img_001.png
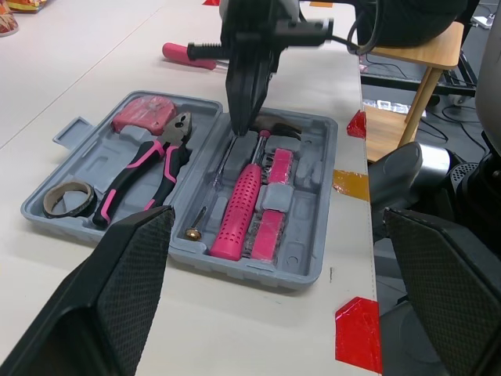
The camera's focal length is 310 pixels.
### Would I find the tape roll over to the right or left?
Left.

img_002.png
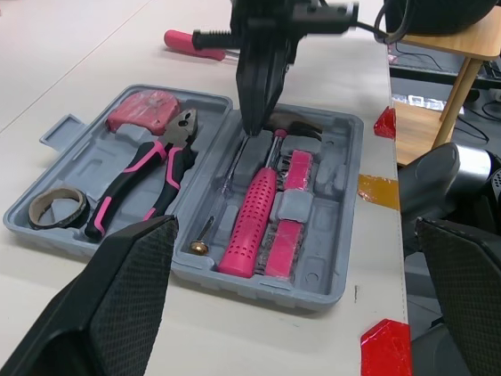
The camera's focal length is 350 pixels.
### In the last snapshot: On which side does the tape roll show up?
Left.

